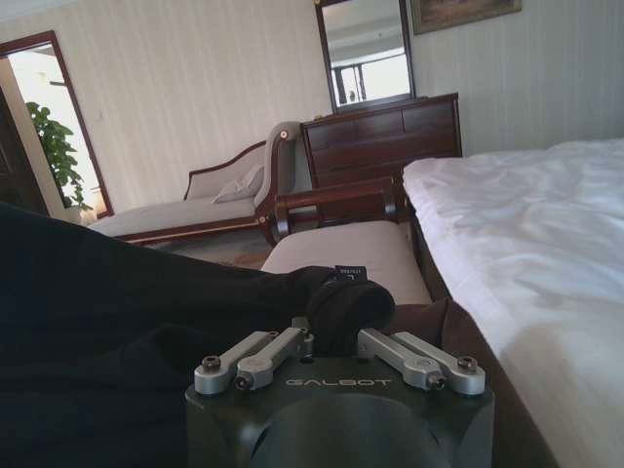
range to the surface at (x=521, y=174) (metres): 0.98
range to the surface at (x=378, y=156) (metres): 2.92
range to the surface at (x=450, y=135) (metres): 2.81
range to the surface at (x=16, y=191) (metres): 3.68
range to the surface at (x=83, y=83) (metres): 3.46
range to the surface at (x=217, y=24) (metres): 3.23
